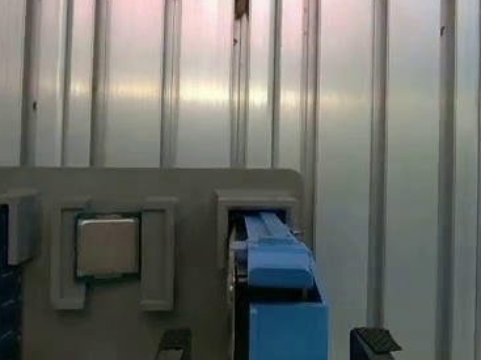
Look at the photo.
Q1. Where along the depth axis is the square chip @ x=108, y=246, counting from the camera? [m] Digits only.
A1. 0.276

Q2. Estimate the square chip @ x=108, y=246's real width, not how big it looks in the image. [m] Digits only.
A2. 0.032

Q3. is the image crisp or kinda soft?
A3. It's fairly soft, with fine detail smeared.

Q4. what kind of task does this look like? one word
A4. Assembly

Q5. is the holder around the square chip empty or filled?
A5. It's filled, with the chip sitting between the two grey brackets.

